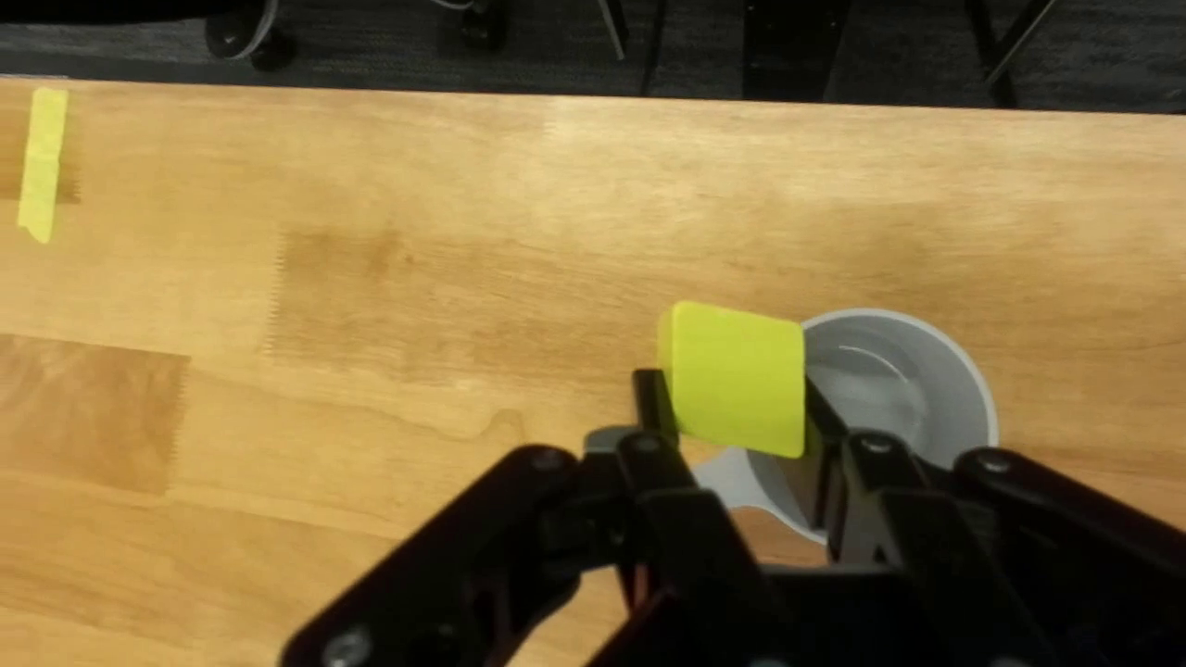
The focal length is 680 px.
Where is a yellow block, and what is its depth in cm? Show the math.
Pixel: (730, 350)
Edges: (721, 443), (745, 312)
Size in the image = √((745 - 721)² + (443 - 312)²) = 133 px
True size ≈ 3.3 cm
Distance from the camera = focal length · true size / size in the image = 680 · 3.3 / 133 = 16.9 cm
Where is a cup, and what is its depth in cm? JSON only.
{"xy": [895, 376], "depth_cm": 28.9}
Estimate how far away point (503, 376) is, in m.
0.33
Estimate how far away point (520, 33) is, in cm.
113.5
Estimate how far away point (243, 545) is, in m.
0.35
